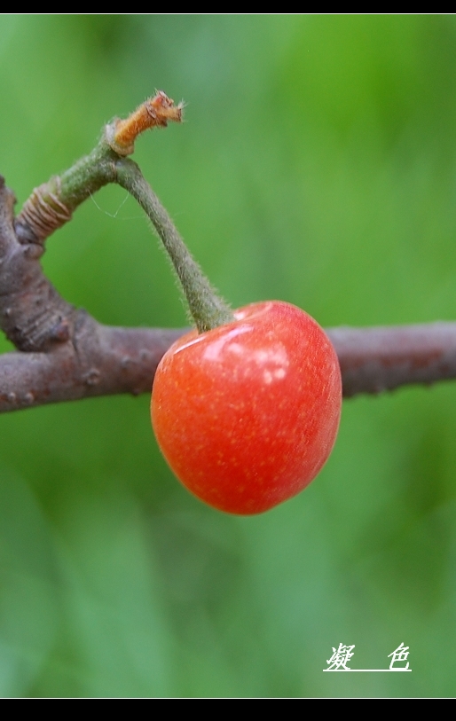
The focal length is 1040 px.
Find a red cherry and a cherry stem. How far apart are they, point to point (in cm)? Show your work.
Red cherry: pixel (248, 407), depth ≈ 6.8 cm
Cherry stem: pixel (132, 179), depth ≈ 6.9 cm
Gap in the image plane ≈ 1.7 cm
Depth gap = 6.9 - 6.8 = 0.1 cm
Total distance = √(gap in the image plane² + depth gap²) = √(1.7² + 0.1²) = 1.7 cm
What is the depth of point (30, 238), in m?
0.08
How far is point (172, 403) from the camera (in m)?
0.07
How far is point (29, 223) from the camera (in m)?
0.08
